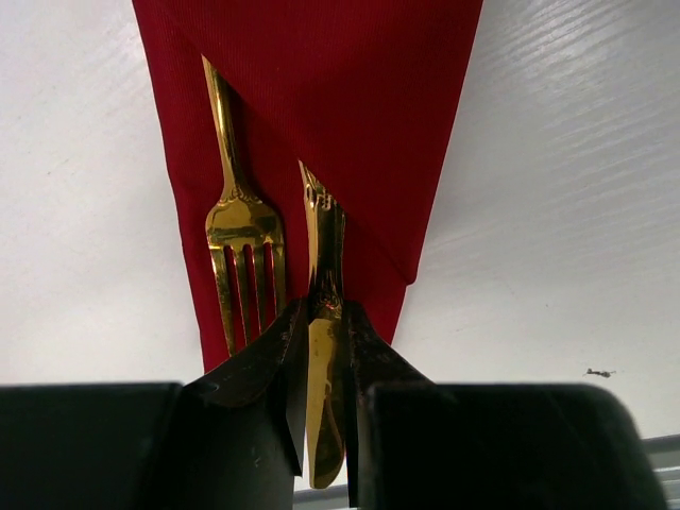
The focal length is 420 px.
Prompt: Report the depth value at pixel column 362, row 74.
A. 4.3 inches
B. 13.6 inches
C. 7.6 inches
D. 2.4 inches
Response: A

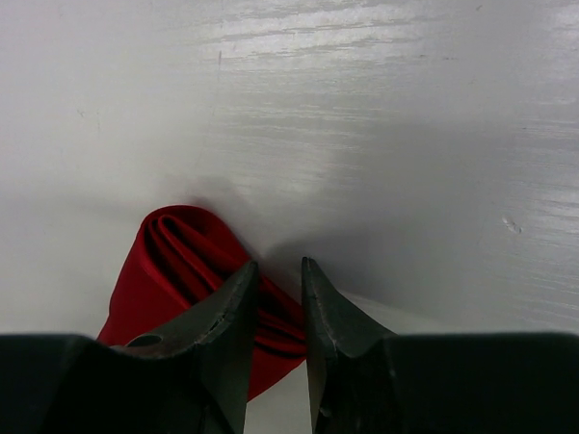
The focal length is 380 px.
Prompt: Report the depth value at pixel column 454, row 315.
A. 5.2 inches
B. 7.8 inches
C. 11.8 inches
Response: A

